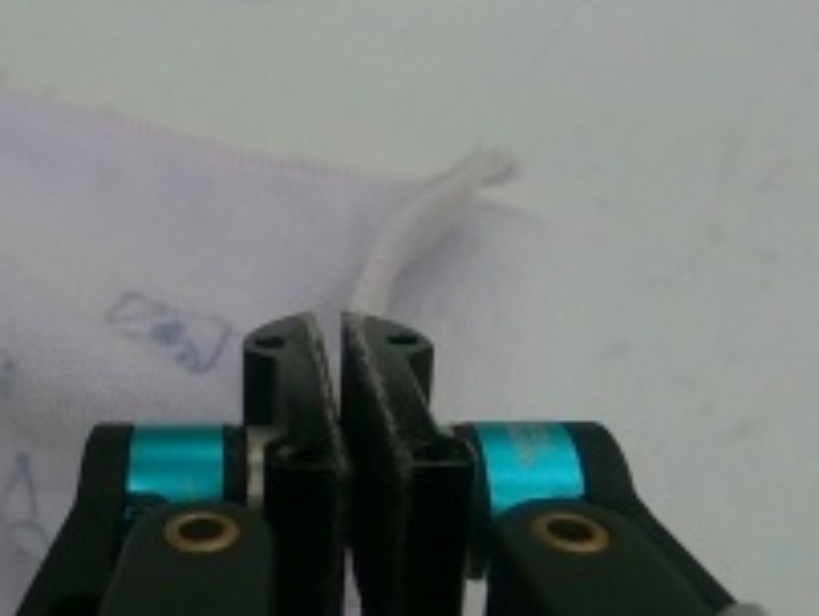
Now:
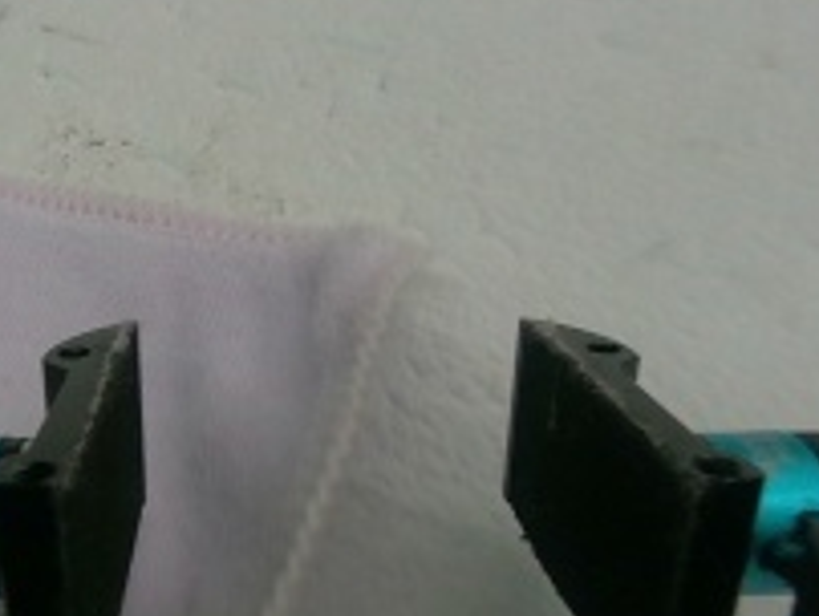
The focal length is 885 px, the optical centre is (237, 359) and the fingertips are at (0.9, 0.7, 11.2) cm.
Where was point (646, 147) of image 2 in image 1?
[618, 282]
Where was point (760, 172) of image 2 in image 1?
[698, 308]
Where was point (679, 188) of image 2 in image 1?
[638, 311]
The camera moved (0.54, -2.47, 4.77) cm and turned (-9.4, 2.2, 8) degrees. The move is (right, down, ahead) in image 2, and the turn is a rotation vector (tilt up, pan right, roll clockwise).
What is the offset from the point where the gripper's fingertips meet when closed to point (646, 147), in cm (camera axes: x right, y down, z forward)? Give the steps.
In image 1: (618, 282)
Lens distortion: small
Without the rotation = (618, 282) rotated by (9.4, -2.2, -8) degrees = (565, 83)
Parallax in x = 565 - 646 = -81 px
Pixels from centre = 565 - 237 = 328 px
Depth = (focal length × move right - pixels from centre × move ahead) / parallax = (885 × 0.54 - 328 × 4.77) / (-81) = (477.9 - 1564.56) / (-81) = -1086.66 / (-81) = 13.4 cm
Right of the camera = (x - centre x) × depth / focal length = (646 - 237) × 13.4 / 885 = 6.2 cm
Down from the camera = (y - centre y) × depth / focal length = (147 - 359) × 13.4 / 885 = -3.2 cm
From the fingertips = (right, down, depth) - fingertips = (6.2, -3.2, 13.4) - (0.9, 0.7, 11.2) = (5.3, -3.9, 2.2) cm
If I closed now, would that point be between the fingertips? no
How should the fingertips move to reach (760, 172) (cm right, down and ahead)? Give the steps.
In image 1: (698, 308)
Lens distortion: small
Without the rotation = (698, 308) rotated by (9.4, -2.2, -8) degrees = (646, 100)
Parallax in x = 646 - 760 = -114 px
Pixels from centre = 646 - 237 = 409 px
Depth = (focal length × move right - pixels from centre × move ahead) / parallax = (885 × 0.54 - 409 × 4.77) / (-114) = (477.9 - 1950.93) / (-114) = -1473.03 / (-114) = 12.9 cm
Right of the camera = (x - centre x) × depth / focal length = (760 - 237) × 12.9 / 885 = 7.6 cm
Down from the camera = (y - centre y) × depth / focal length = (172 - 359) × 12.9 / 885 = -2.7 cm
From the fingertips = (right, down, depth) - fingertips = (7.6, -2.7, 12.9) - (0.9, 0.7, 11.2) = (6.7, -3.4, 1.7) cm
If I closed now, would that point be between the fingertips? no
